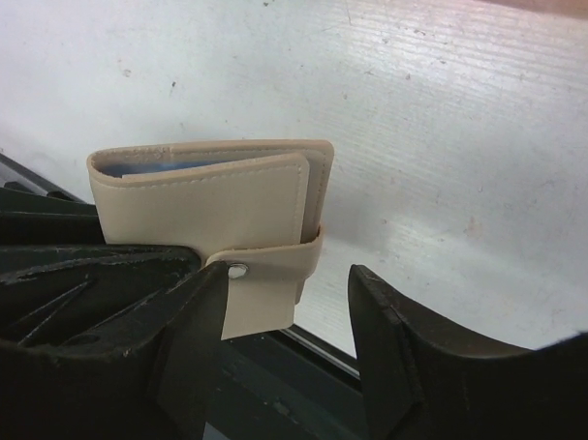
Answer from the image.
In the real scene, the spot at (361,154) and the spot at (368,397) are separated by 0.168 metres, point to point.
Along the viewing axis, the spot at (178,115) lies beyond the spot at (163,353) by 0.232 metres.
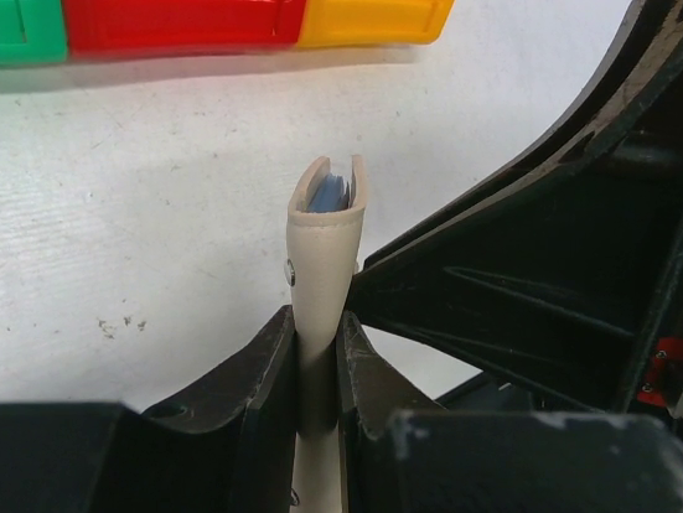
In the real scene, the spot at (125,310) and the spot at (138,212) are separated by 0.050 metres, point to point.
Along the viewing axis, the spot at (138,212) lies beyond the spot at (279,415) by 0.152 metres.
